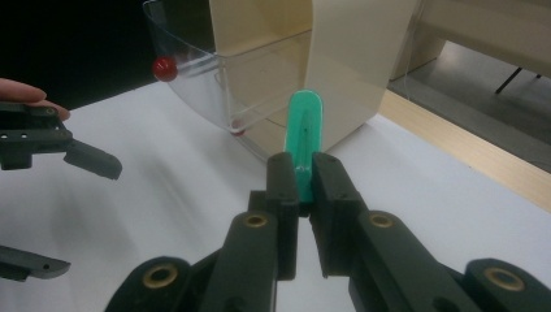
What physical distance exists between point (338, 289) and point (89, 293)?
206 millimetres

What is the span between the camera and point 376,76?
295 millimetres

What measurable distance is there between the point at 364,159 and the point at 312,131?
235 millimetres

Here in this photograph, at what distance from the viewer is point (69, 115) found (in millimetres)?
241

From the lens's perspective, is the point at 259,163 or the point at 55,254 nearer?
the point at 55,254

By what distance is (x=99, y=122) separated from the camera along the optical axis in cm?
37.4

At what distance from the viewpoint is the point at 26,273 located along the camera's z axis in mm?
169

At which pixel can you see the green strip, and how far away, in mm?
(306, 138), 125 mm

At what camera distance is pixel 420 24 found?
1.518m

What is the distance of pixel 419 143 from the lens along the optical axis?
363 millimetres

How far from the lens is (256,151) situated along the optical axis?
0.346 m

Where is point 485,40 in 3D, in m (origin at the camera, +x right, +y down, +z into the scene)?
(0.996, -0.544, 1.327)

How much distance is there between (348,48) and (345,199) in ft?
0.613

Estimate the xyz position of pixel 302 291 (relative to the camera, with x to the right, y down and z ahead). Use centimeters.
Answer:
(2.3, 11.4, 23.5)

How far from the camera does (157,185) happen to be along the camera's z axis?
1.009 ft

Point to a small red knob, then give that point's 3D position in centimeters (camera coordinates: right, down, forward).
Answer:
[164, 66], at (-7.5, -6.1, 19.2)

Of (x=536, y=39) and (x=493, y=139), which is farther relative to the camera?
(x=493, y=139)

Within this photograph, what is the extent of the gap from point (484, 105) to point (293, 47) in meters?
1.820

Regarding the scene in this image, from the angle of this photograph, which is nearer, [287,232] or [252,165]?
[287,232]
